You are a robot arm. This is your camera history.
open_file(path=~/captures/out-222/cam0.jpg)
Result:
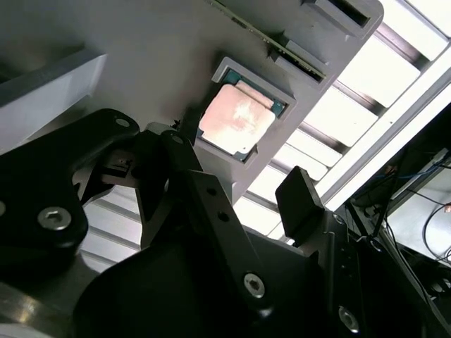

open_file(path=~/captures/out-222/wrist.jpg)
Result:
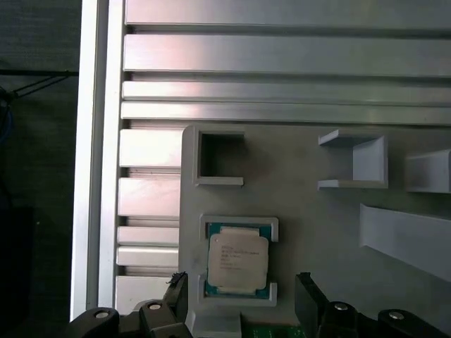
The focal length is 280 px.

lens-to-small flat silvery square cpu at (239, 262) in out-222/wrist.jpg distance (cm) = 20.2
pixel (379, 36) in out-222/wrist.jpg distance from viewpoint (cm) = 23.1
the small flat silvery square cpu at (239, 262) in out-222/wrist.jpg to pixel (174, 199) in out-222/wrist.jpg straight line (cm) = 7.2
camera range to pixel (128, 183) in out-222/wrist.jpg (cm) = 22.8
